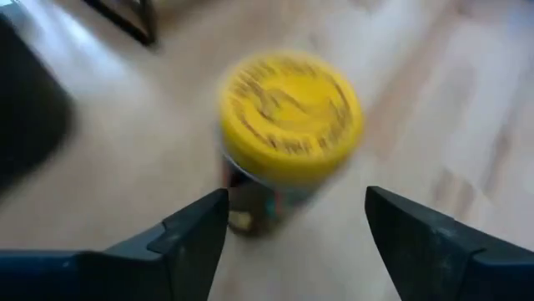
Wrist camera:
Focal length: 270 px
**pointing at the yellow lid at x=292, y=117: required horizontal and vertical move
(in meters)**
left by 0.002 metres / up by 0.036 metres

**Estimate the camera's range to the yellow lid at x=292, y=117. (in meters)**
approximately 0.089 metres

